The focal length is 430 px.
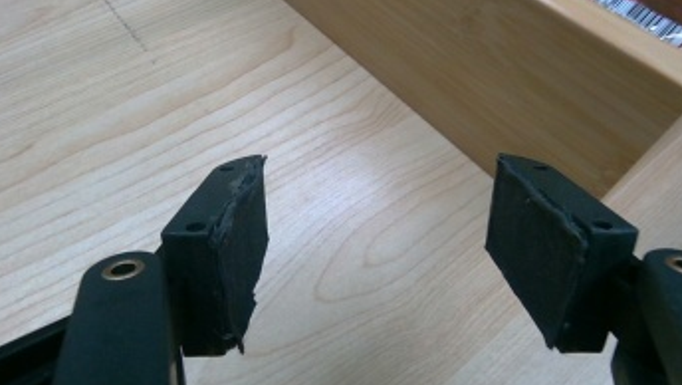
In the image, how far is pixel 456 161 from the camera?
0.181m

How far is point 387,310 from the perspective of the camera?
5.76 inches

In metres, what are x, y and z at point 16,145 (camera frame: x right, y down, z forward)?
(-0.138, -0.020, 0.185)

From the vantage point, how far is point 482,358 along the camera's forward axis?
0.453ft

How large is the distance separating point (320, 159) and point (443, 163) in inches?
2.04

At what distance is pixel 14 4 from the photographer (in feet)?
0.787

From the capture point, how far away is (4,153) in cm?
18.3

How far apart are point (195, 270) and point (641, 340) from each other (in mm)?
76

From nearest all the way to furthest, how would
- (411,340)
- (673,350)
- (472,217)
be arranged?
(673,350) < (411,340) < (472,217)

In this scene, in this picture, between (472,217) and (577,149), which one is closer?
(577,149)

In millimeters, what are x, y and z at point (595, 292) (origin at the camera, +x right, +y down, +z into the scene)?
(45, 18, 74)

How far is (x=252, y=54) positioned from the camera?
218 mm

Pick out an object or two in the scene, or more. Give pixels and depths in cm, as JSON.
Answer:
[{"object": "box wall", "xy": [528, 70], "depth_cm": 13.6}]

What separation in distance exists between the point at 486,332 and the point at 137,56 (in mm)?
203

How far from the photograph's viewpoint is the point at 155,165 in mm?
180

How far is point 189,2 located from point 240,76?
70 millimetres

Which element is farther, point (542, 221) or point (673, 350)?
point (542, 221)

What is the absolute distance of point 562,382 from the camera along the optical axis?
0.440 ft
